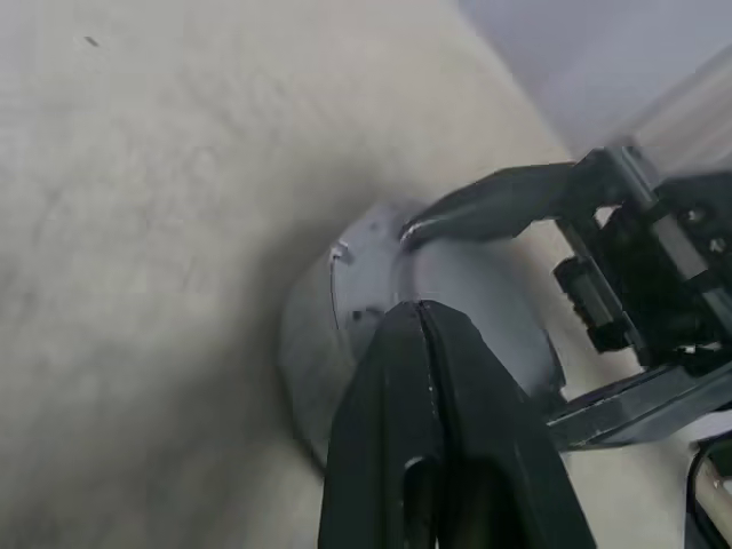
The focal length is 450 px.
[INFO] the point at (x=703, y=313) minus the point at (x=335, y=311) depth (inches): 1.0
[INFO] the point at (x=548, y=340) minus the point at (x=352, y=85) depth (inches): -3.1
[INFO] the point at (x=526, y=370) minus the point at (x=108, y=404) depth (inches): 1.8
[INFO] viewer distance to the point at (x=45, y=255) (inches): 3.6
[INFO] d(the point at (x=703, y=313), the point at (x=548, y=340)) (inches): 1.7
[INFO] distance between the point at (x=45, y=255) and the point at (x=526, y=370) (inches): 4.8
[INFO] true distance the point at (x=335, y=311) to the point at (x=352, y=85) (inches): 6.4
